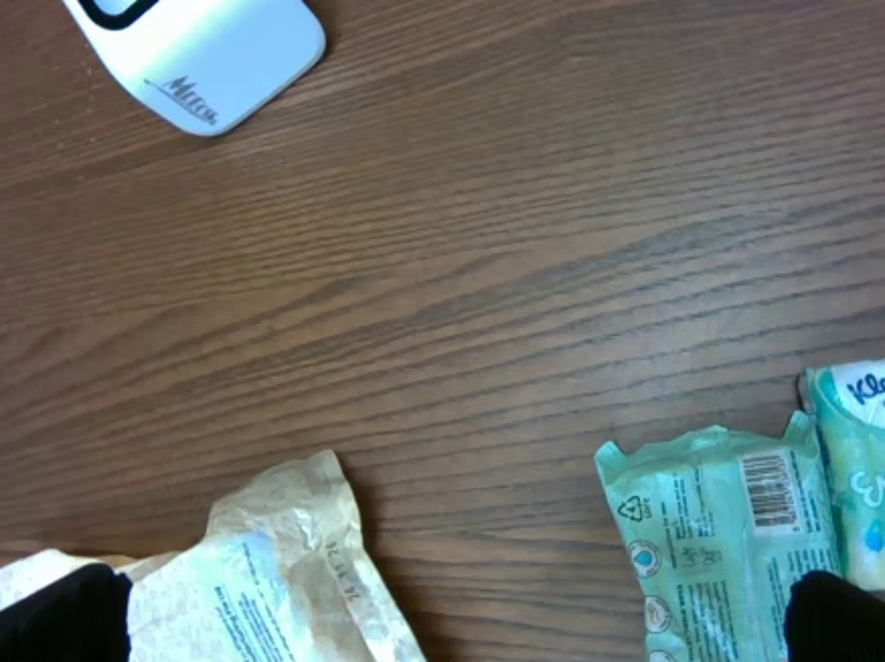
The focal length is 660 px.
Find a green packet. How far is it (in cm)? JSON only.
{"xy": [715, 494], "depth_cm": 23.3}
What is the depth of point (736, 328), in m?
0.254
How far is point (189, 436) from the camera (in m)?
0.334
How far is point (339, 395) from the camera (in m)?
0.308
